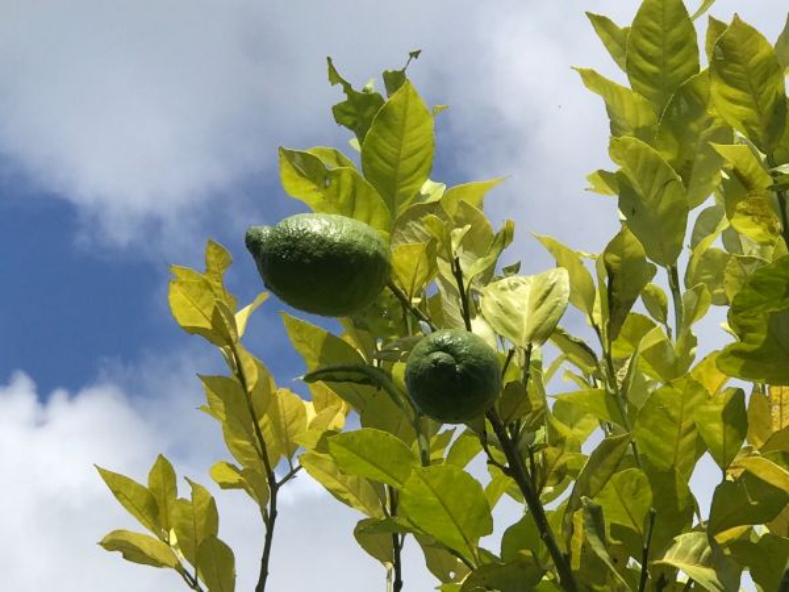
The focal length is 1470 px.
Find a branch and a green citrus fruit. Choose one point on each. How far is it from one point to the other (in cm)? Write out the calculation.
Branch: at (462, 292), depth: about 98.4 cm
Green citrus fruit: at (321, 262), depth: about 90.2 cm
Gap in the image plane: about 9.2 cm
Depth gap = 98.4 - 90.2 = 8.2 cm
Straight-line distance = sqrt(gap in the image plane^2 + depth gap^2) = sqrt(9.2^2 + 8.2^2) = 12.3 cm
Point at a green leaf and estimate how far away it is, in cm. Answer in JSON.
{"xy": [748, 84], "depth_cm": 98.9}
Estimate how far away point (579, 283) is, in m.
1.071
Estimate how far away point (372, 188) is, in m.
0.988
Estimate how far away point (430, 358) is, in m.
0.893
